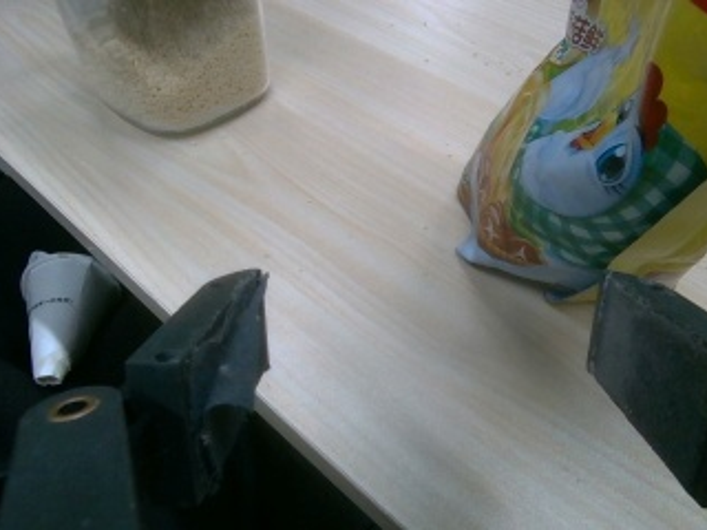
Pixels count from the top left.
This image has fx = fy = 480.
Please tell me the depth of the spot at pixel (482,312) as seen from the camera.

around 6.7 inches

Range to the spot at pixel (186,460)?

around 2.8 inches

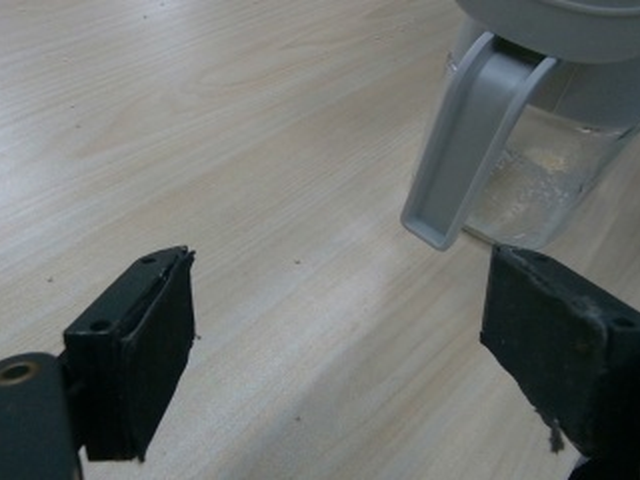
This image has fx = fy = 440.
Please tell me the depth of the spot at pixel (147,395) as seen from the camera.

around 2.8 inches

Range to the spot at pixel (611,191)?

around 9.2 inches

